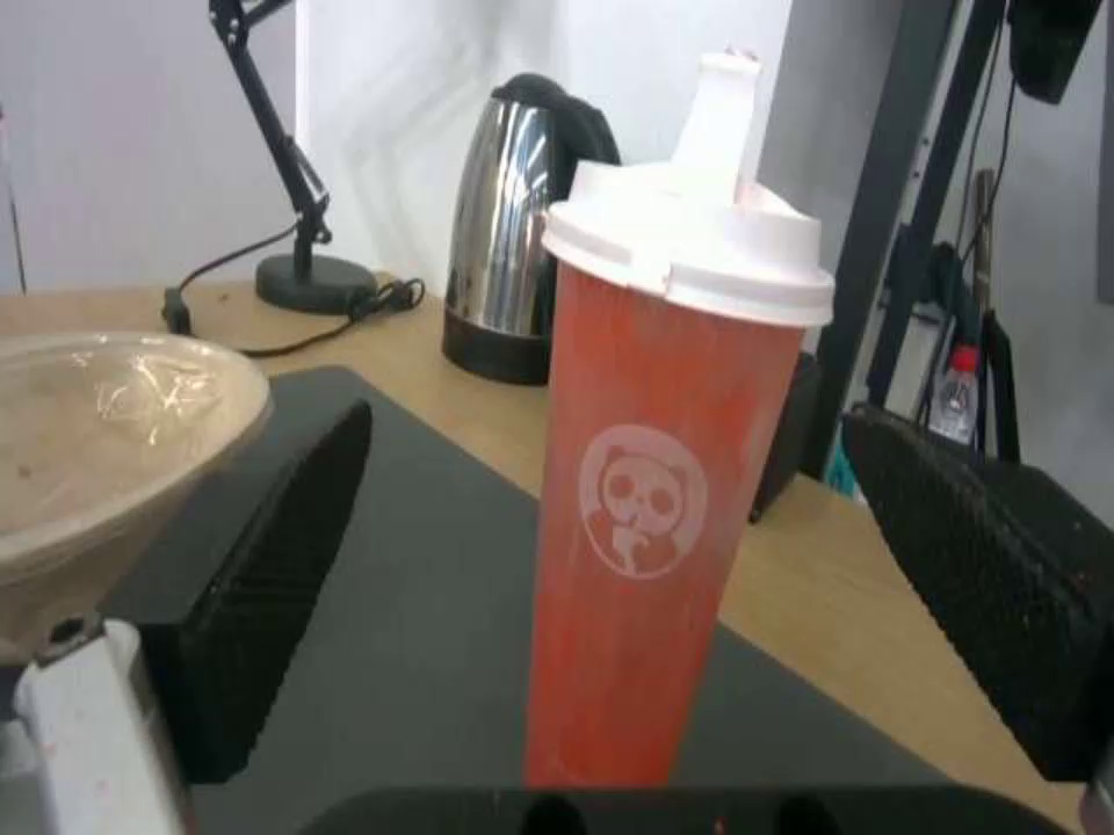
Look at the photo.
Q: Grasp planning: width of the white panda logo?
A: about 3.7 cm
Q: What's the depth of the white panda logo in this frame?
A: about 16.1 cm
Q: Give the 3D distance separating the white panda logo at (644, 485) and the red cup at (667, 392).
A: about 2.2 cm
